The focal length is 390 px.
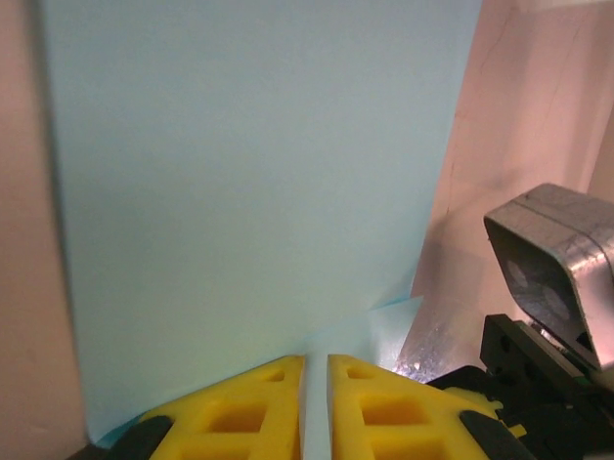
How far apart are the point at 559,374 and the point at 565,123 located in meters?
0.207

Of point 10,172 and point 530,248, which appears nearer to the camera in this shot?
point 10,172

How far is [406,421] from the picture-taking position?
0.072 meters

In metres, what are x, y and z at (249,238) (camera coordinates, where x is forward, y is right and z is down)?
(0.073, -0.011, 0.002)

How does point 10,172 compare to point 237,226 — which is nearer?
point 10,172

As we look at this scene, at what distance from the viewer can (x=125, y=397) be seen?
0.062m

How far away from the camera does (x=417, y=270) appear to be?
0.456 feet

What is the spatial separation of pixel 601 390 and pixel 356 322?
0.089 meters

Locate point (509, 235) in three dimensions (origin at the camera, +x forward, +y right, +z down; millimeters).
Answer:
(114, 61, 2)

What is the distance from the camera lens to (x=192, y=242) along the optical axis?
0.208 ft

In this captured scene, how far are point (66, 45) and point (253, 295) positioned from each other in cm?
5.1

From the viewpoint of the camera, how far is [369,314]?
11.7 centimetres

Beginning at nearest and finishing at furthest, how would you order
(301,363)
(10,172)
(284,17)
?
1. (10,172)
2. (284,17)
3. (301,363)

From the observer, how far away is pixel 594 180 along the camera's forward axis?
0.533m

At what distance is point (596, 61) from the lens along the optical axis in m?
0.292

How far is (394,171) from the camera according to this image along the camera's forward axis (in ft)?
0.345

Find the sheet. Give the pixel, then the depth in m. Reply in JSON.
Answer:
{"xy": [248, 173], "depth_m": 0.068}

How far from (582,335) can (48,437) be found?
12.1cm
